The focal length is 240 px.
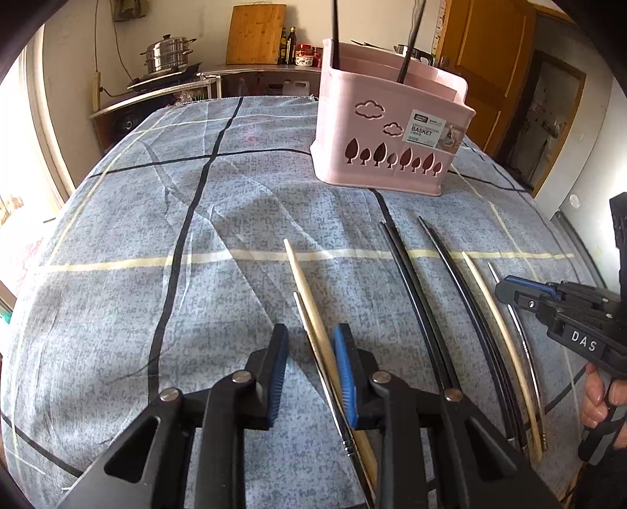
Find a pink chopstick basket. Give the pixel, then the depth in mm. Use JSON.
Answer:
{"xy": [392, 129], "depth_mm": 180}

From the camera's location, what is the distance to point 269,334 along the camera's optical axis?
125mm

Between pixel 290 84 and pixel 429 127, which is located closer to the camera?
pixel 429 127

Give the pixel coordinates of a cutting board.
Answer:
[257, 33]

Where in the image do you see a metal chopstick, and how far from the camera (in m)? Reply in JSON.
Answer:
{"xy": [309, 336], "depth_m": 0.127}

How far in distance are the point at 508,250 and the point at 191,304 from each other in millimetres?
294

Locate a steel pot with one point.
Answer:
(169, 54)

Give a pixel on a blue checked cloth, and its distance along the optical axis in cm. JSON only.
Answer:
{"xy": [234, 219], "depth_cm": 17.4}

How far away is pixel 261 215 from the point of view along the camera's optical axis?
0.179m

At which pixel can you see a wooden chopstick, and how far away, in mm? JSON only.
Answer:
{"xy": [303, 282], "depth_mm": 147}

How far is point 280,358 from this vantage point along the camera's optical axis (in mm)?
102

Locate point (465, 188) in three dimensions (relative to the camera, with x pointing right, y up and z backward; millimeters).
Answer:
(208, 109, -261)

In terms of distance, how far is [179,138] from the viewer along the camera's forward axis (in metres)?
0.270

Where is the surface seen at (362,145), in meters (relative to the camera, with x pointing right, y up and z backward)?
(0.047, 0.112, -0.194)

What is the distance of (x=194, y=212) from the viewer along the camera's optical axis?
17.6 cm

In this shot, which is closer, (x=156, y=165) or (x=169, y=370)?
(x=169, y=370)

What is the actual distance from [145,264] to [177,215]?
0.051 meters

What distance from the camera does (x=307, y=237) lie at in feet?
0.564

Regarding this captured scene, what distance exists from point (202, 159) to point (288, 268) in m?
0.180

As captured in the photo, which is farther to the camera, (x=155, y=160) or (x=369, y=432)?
(x=155, y=160)

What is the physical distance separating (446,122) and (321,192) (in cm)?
14.2

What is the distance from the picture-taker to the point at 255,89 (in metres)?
1.098

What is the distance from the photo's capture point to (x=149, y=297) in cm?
12.9
